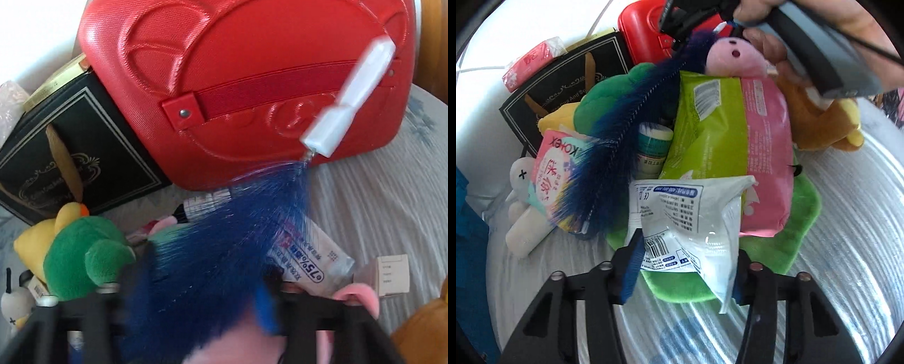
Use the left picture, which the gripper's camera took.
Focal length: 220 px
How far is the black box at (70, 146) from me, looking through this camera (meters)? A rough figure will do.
0.18
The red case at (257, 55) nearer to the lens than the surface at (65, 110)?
yes
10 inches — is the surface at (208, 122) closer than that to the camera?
yes
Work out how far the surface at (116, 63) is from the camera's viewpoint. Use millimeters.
115
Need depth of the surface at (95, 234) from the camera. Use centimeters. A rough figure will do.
15
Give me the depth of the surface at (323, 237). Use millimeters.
182
